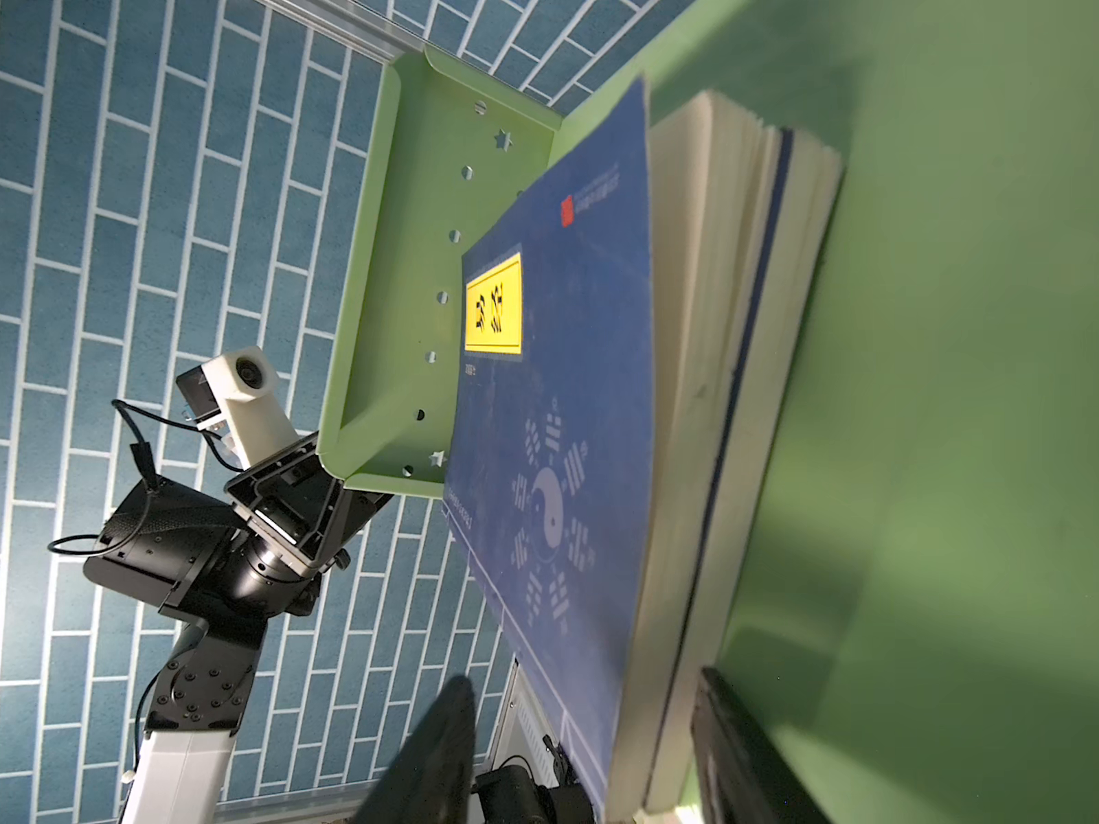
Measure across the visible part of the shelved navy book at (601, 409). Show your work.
Actual span ~ 13.2 cm
Endpoints: (531, 687), (677, 111)
Apparent span = sqrt((677 - 531)**2 + (687 - 111)**2) = 594 px
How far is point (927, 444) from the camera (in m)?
0.07
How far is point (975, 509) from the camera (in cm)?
6.6
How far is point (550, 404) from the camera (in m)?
0.13
